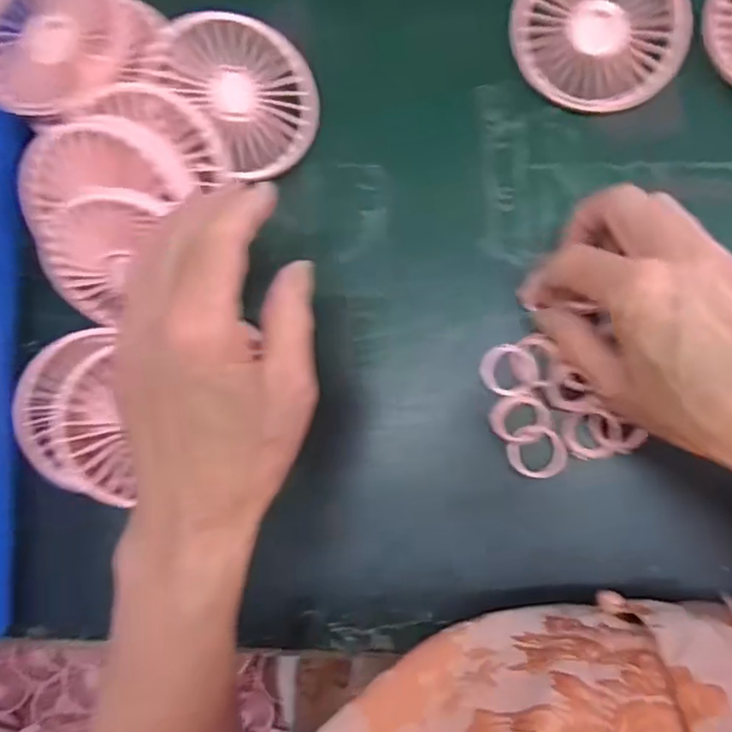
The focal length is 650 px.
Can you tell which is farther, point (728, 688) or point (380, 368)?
point (380, 368)

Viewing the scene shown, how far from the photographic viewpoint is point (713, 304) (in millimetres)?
250

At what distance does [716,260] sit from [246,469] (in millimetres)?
210

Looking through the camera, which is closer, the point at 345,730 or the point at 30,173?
the point at 345,730

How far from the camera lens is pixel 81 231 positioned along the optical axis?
1.107 ft

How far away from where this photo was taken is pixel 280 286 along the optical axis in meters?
0.287

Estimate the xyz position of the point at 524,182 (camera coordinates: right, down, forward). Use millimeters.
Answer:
(89, -102, 358)

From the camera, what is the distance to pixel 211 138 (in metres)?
0.348

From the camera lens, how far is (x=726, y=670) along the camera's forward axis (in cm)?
20.6

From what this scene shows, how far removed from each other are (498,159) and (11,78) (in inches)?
10.52

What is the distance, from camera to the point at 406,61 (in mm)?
380

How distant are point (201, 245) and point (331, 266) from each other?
112 millimetres

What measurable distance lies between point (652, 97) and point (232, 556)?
12.52 inches

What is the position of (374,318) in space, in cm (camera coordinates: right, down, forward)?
(0.6, -2.6, 36.2)

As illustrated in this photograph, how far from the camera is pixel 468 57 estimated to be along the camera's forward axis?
37.4 centimetres

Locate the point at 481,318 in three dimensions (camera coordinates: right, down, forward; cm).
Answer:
(6.6, -2.7, 36.3)

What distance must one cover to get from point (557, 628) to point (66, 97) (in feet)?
1.155

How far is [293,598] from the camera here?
0.353 m

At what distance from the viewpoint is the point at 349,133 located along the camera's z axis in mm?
379

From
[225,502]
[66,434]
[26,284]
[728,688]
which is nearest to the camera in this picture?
[728,688]

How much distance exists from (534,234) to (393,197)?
82mm

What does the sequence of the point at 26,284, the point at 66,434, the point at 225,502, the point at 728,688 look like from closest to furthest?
the point at 728,688, the point at 225,502, the point at 66,434, the point at 26,284
